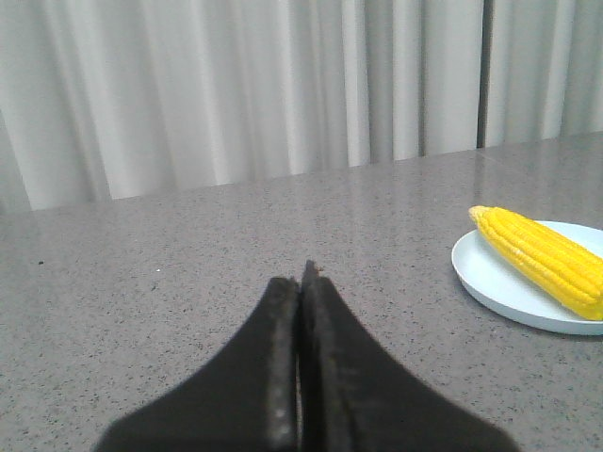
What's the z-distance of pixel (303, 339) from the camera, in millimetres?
around 107 mm

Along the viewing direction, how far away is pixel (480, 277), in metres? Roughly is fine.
around 0.45 m

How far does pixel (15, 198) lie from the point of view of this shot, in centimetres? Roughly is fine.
around 78 cm

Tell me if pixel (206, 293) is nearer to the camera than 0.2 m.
no

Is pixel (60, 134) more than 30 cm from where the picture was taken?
yes

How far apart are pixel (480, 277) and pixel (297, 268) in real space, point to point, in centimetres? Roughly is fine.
around 19 cm

